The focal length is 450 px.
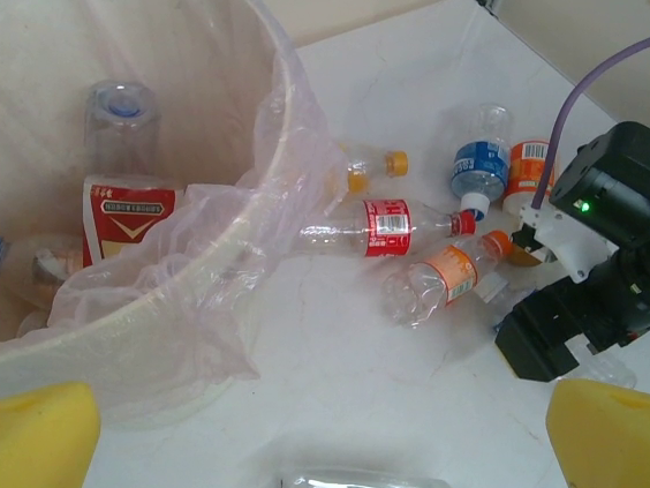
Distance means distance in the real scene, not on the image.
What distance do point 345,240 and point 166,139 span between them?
0.683 ft

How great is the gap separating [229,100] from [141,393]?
0.211 meters

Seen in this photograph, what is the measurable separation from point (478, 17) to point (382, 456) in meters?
0.703

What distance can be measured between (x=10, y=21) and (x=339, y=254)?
13.58 inches

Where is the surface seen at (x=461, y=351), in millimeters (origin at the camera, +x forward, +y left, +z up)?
(473, -141, -111)

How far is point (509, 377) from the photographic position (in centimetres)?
46.5

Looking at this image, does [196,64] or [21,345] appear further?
[196,64]

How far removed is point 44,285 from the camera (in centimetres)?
37.8

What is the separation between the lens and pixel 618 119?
2.420ft

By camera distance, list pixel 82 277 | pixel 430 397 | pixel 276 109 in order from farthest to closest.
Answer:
pixel 430 397 > pixel 276 109 > pixel 82 277

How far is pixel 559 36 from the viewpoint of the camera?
2.483 feet

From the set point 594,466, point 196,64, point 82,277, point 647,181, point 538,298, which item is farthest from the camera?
point 538,298

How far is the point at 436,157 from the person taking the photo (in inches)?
23.53

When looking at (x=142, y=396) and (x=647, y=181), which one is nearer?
(x=142, y=396)

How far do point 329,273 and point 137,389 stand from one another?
1.097 feet

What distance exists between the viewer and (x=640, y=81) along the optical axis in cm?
68.7

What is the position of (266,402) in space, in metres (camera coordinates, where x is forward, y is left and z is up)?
(0.428, 0.055, -0.148)

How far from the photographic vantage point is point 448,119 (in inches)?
24.97

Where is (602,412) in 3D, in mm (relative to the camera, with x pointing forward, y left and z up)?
(79, -48, -29)

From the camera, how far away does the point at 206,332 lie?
171 millimetres

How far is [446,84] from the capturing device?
66.8 cm

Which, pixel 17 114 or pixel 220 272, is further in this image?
pixel 17 114

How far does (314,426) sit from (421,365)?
12.3 cm
